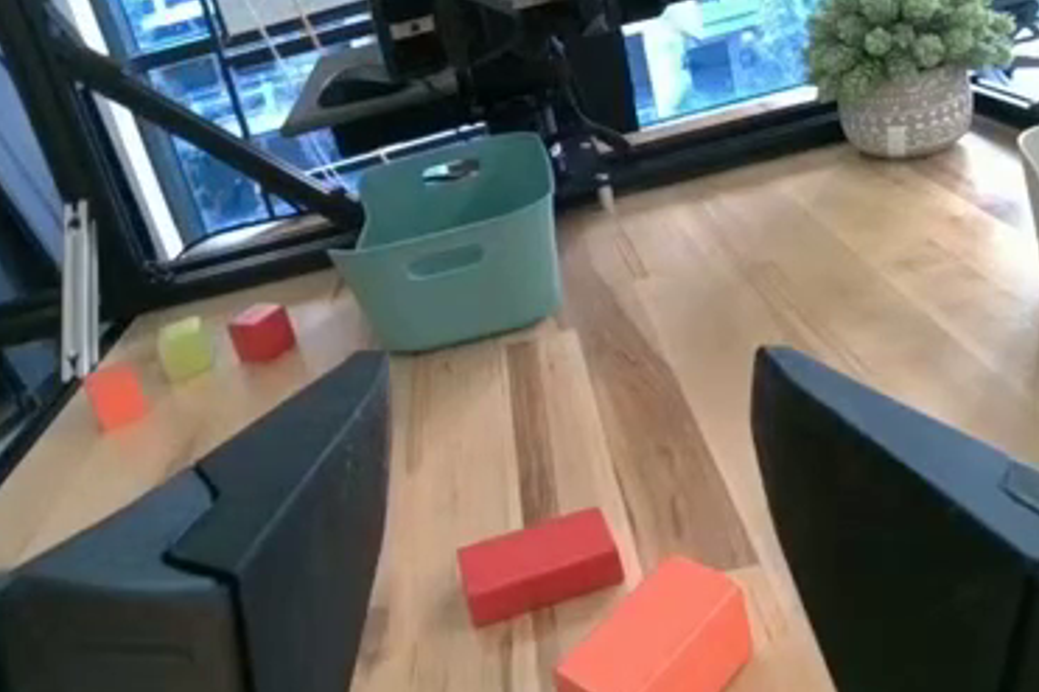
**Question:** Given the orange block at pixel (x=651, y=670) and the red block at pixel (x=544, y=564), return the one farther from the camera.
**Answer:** red block

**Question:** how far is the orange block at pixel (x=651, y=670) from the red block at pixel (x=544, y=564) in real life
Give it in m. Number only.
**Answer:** 0.079

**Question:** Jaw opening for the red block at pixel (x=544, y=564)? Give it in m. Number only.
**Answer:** 0.028

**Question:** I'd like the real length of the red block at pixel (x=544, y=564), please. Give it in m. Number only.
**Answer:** 0.058

